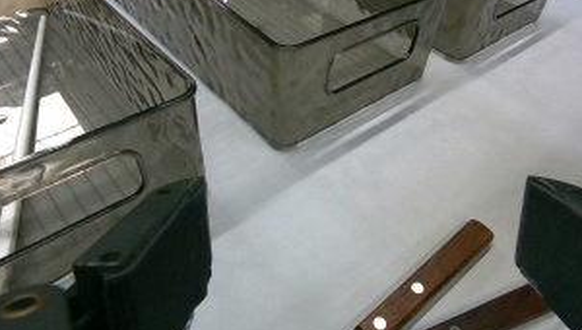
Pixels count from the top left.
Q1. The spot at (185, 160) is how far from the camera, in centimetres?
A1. The depth is 21.4 centimetres.

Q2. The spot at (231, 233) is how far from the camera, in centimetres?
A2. The depth is 23.1 centimetres.

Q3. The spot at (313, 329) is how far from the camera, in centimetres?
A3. The depth is 19.6 centimetres.

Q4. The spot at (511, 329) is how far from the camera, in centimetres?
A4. The depth is 19.0 centimetres.

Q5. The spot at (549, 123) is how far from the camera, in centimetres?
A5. The depth is 30.3 centimetres.

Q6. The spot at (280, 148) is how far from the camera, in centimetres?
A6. The depth is 27.3 centimetres.

